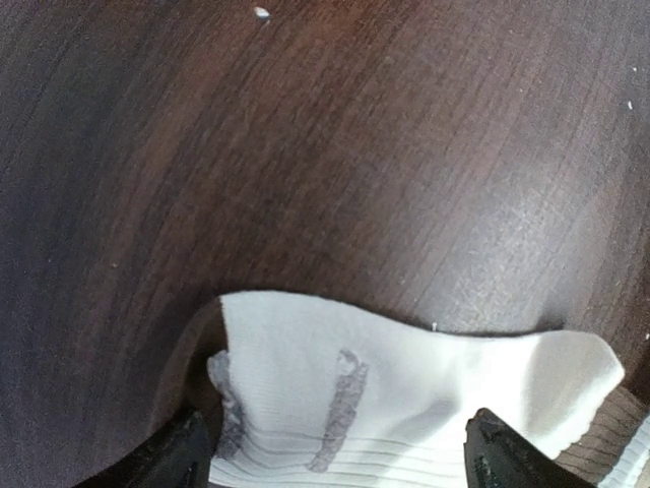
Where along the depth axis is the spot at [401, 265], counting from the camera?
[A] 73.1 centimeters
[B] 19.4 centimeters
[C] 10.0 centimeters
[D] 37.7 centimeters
[C] 10.0 centimeters

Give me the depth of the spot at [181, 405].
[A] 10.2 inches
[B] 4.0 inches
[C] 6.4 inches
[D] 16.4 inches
[B] 4.0 inches

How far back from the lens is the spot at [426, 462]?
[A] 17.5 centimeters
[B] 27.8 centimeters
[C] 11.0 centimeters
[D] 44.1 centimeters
[C] 11.0 centimeters

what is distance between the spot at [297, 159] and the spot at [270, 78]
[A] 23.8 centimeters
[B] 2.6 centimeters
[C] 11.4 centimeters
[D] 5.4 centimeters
[B] 2.6 centimeters

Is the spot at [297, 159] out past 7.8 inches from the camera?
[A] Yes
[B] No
[B] No

